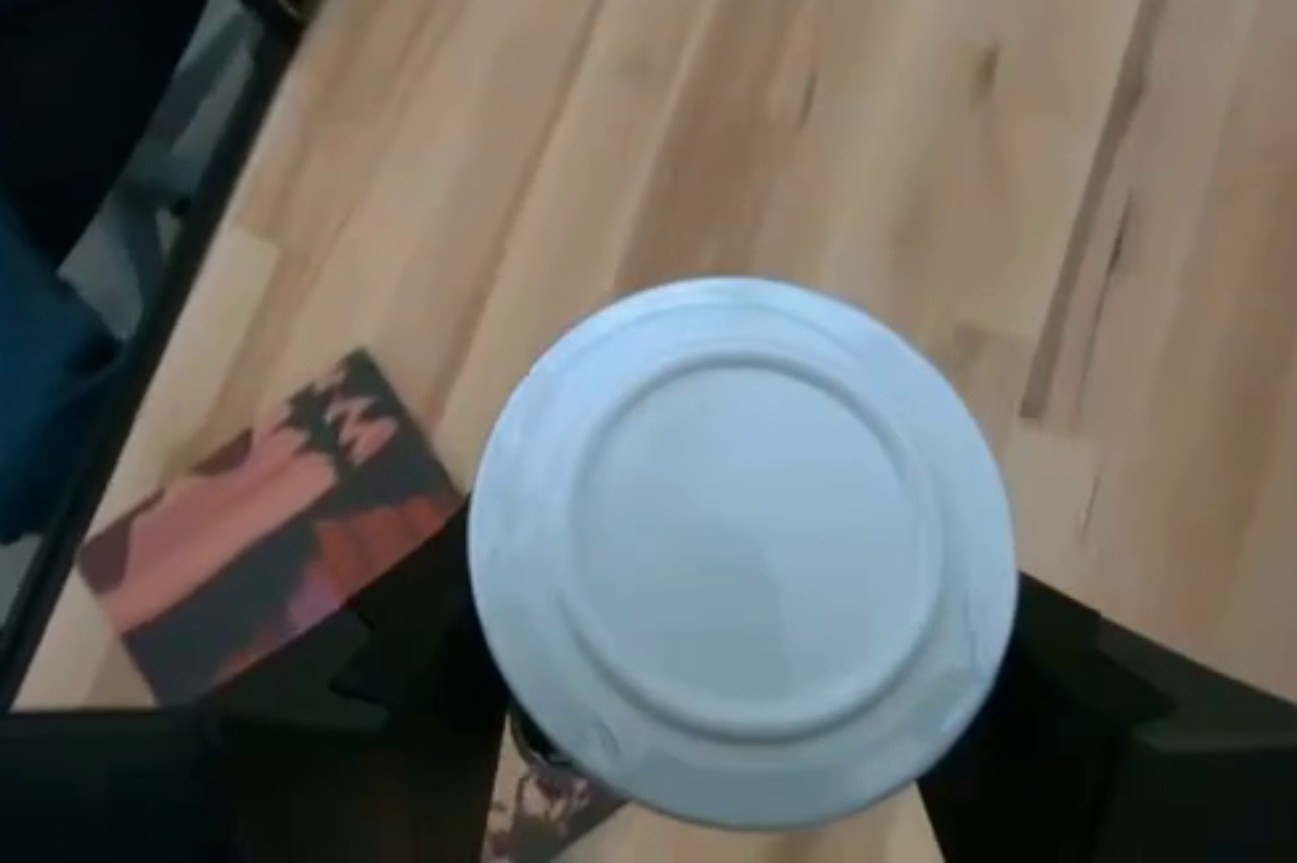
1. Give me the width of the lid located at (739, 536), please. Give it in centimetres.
4.4
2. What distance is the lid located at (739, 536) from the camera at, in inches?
2.6
